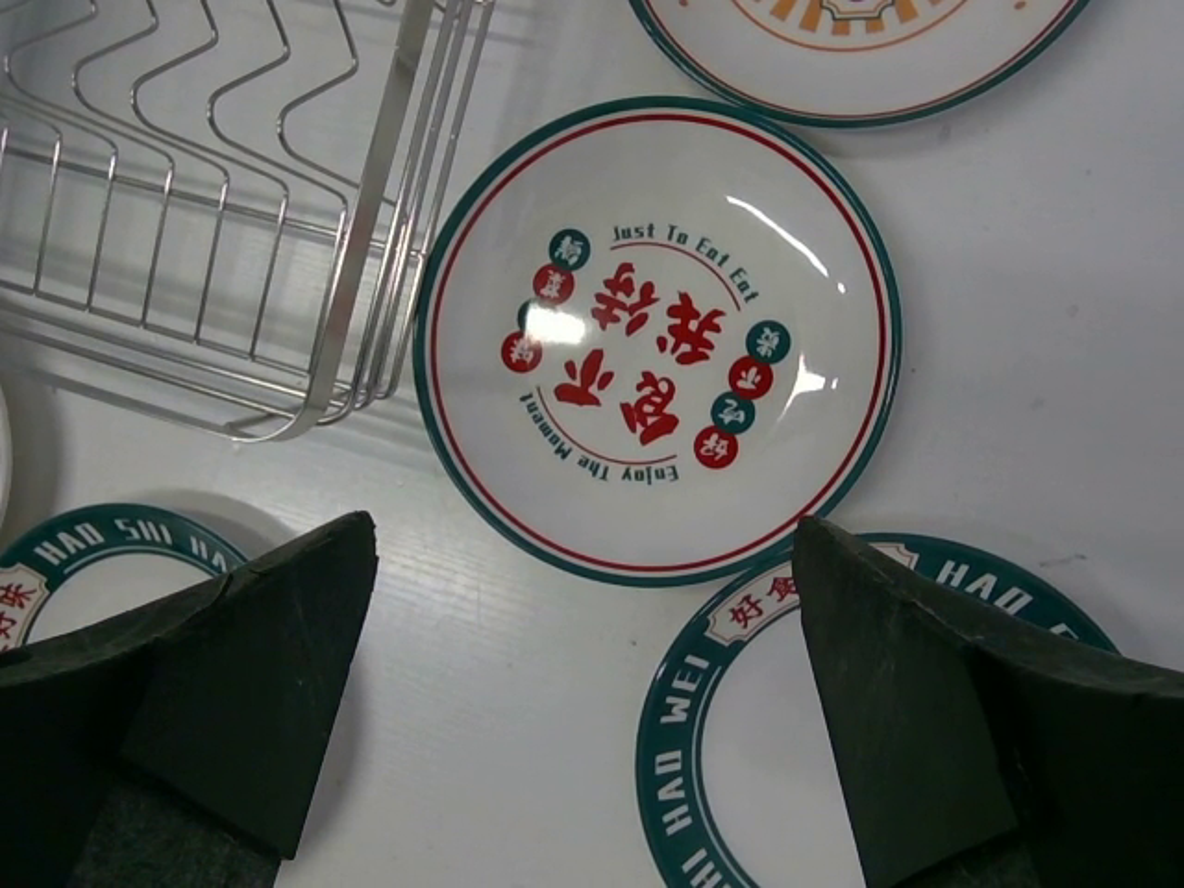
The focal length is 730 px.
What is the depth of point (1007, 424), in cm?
29.5
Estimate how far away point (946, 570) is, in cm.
28.5
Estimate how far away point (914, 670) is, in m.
0.090
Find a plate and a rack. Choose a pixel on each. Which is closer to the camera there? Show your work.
Plate: at (659, 319), depth ~ 31.4 cm
Rack: at (219, 221), depth ~ 34.9 cm
Compare the depths: 31.4 < 34.9
Closer to the camera: plate
